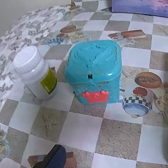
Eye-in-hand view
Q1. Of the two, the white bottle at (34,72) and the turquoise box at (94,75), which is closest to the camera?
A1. the turquoise box

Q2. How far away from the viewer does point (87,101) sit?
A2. 0.255 meters

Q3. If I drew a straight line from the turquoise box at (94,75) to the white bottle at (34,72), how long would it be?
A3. 0.112 meters

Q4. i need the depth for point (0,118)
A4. 0.315 meters

